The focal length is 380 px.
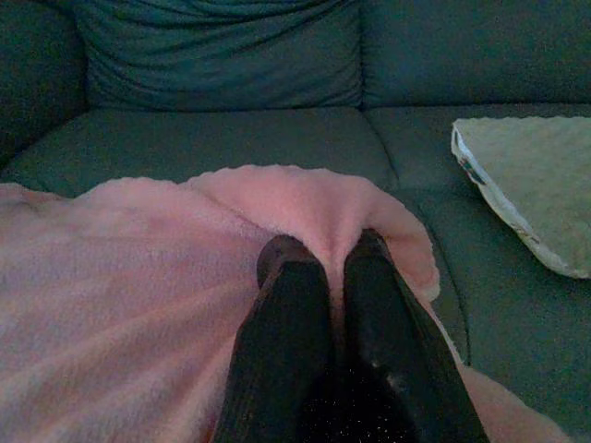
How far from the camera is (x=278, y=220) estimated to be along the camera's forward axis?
0.312ft

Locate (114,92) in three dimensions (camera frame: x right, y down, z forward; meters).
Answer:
(-0.304, -0.209, 0.622)

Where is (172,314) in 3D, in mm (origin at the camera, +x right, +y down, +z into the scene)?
(-29, 23, 88)

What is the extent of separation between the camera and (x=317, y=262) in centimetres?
7.5

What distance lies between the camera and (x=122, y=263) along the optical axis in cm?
10.4

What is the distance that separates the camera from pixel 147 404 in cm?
6.9

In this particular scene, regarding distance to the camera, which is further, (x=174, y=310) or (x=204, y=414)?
(x=174, y=310)

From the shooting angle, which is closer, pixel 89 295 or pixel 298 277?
pixel 298 277

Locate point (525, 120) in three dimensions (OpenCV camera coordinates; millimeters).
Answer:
(283, -120, 458)

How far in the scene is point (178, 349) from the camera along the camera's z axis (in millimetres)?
81

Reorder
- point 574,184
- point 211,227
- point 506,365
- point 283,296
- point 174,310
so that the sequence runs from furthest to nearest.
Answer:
point 574,184
point 506,365
point 211,227
point 174,310
point 283,296

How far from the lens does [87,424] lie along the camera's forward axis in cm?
6.6

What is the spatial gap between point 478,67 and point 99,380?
0.703m

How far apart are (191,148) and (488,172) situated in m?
0.371

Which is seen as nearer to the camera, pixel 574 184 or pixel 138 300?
pixel 138 300

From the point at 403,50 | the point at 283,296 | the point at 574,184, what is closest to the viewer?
the point at 283,296

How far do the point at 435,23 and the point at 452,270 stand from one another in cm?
47.5

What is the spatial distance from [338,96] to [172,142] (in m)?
0.292

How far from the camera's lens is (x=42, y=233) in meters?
0.121

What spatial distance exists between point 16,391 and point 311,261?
0.201 ft

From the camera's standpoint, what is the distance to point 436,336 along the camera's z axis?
2.47 inches

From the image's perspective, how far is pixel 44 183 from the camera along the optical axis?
17.64 inches

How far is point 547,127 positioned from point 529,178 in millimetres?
122
